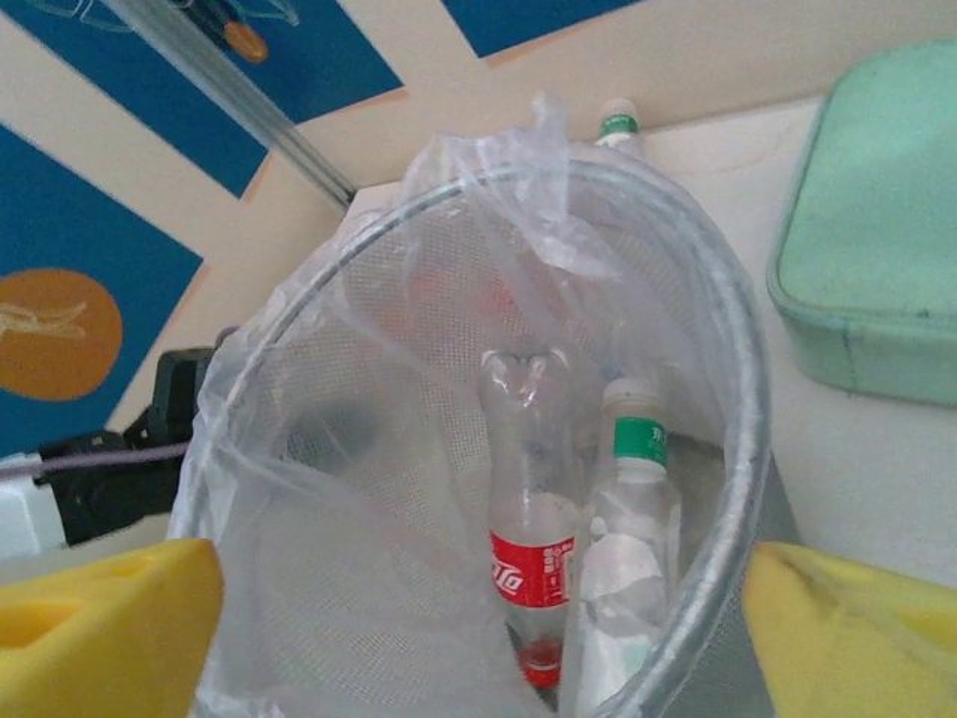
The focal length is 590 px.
Question: How broad is the red-labelled bottle?
Answer: around 5.7cm

